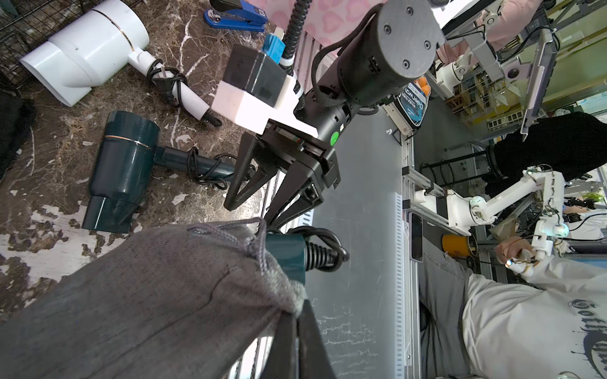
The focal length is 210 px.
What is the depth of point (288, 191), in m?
0.193
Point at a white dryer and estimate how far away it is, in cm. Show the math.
Location: (85, 49)
Edge pixels: (52, 93), (147, 33)
Size in the image = √((147 − 52)² + (93 − 33)²) = 112 px
Real size ≈ 15.8 cm
Depth = focal length × real size / size in the image = 210 × 15.8 / 112 = 29.6 cm
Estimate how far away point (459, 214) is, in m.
0.856
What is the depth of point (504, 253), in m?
0.759
